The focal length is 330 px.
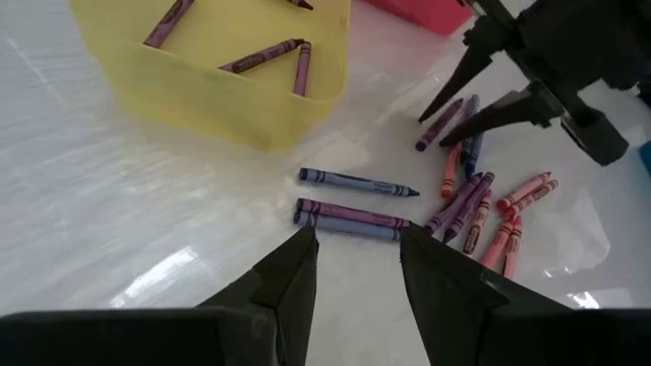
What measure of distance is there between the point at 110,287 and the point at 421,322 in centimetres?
14.8

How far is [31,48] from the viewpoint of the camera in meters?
0.189

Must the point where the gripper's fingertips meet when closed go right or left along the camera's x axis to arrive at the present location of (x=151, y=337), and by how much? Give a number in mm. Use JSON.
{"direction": "left", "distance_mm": 30}

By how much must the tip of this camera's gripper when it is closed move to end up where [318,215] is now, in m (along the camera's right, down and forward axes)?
(-0.016, -0.001, 0.101)

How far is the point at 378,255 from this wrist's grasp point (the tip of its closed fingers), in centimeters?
11.9

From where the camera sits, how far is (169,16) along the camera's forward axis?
0.230m

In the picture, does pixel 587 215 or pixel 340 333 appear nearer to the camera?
pixel 340 333

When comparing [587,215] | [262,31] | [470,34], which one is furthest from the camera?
[587,215]

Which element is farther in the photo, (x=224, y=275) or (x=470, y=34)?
(x=470, y=34)

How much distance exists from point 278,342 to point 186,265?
0.132 meters

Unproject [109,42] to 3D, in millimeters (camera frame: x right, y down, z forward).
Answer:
(-102, -67, 152)

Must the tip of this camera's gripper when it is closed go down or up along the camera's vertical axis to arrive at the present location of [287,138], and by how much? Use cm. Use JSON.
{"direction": "up", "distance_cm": 5.0}

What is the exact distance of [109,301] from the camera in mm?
155

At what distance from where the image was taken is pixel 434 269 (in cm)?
7.8

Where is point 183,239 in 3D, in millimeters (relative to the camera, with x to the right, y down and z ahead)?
(-79, 29, 179)

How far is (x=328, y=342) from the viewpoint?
0.611ft

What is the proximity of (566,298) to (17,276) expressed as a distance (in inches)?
14.36

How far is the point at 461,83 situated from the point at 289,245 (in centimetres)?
22.8

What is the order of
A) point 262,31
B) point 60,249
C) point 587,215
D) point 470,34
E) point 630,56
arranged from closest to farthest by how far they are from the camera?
point 60,249, point 630,56, point 470,34, point 262,31, point 587,215

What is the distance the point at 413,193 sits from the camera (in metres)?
0.249

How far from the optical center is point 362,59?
301 mm

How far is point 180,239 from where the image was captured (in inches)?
7.01

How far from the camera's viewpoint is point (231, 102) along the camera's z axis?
18.0 cm

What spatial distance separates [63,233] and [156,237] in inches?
1.60

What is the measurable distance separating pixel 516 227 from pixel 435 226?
0.083m

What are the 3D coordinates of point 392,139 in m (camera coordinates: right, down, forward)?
(0.053, -0.038, 0.272)

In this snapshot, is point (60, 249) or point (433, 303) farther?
point (60, 249)
